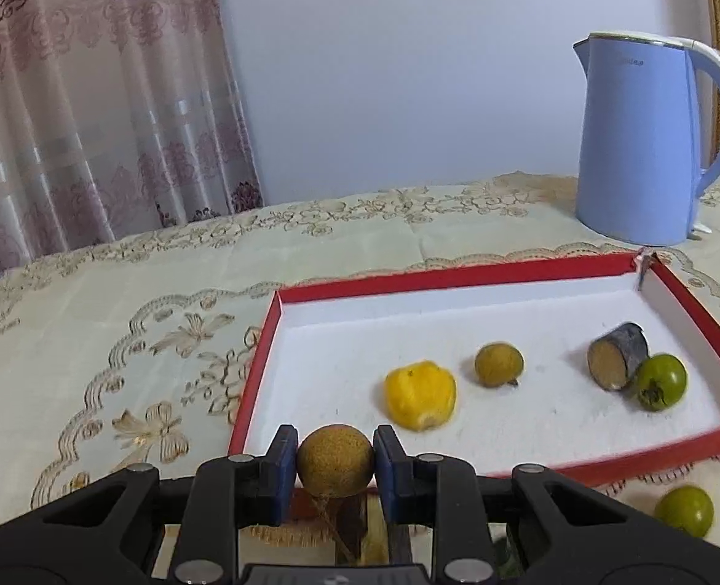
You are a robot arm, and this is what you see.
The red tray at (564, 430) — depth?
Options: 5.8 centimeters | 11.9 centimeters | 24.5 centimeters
24.5 centimeters
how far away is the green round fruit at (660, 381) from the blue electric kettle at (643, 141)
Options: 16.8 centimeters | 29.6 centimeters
29.6 centimeters
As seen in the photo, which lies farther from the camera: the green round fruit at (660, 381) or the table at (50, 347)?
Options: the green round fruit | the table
the table
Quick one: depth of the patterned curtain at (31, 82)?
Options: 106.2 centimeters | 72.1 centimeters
72.1 centimeters
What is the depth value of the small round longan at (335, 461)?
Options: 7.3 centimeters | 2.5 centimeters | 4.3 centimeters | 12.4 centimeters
12.4 centimeters
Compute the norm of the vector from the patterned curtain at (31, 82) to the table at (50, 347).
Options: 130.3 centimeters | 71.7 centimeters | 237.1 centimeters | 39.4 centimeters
71.7 centimeters
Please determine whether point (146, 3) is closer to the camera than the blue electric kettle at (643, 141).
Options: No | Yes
No
